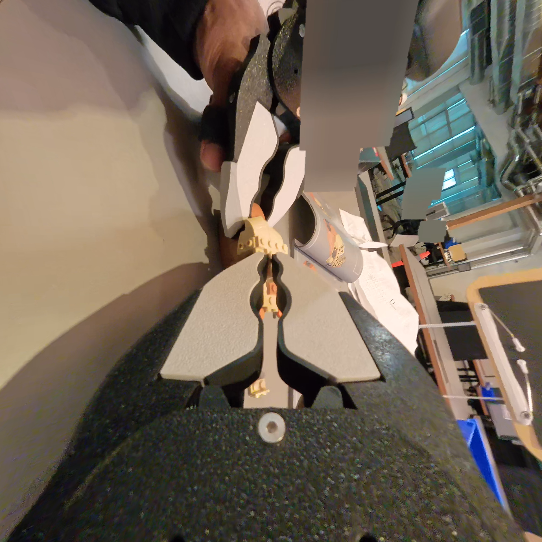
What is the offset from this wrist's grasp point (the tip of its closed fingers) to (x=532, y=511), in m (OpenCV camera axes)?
(1.691, 1.565, 1.327)

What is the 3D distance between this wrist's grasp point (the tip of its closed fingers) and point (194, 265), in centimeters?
6.6

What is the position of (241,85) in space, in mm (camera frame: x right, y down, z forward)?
(-18, -113, 139)

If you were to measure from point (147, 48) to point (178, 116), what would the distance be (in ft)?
0.208

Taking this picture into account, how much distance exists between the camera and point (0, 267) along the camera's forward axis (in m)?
0.101

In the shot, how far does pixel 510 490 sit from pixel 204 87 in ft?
8.988

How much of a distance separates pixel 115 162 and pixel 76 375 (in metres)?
0.131

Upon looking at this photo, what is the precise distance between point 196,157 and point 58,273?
0.481ft

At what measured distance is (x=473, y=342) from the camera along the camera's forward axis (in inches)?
83.02

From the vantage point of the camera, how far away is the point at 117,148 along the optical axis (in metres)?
0.156

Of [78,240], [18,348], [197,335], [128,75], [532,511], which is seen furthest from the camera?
[532,511]

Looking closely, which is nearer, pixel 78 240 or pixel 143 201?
pixel 78 240

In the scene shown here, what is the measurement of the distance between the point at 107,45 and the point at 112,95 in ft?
0.154

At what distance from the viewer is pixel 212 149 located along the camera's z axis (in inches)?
6.52

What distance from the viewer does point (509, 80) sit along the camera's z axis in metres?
4.734

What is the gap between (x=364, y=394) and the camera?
2.37 inches

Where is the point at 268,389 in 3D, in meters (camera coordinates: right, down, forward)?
(-0.002, 0.097, 0.187)

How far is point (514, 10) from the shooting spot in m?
3.749

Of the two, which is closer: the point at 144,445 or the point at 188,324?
the point at 144,445

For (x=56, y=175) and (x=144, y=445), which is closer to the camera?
(x=144, y=445)

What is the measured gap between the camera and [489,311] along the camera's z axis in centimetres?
46.1

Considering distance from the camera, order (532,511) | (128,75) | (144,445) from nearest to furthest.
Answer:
(144,445), (128,75), (532,511)

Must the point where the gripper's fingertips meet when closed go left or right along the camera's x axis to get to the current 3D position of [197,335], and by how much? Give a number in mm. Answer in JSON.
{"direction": "left", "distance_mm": 24}

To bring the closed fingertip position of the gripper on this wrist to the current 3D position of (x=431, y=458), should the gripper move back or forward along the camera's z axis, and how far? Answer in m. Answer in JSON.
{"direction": "back", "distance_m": 0.098}

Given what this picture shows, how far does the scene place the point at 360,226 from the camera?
467mm

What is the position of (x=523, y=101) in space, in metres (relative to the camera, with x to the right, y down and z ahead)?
(4.955, -3.323, 4.457)
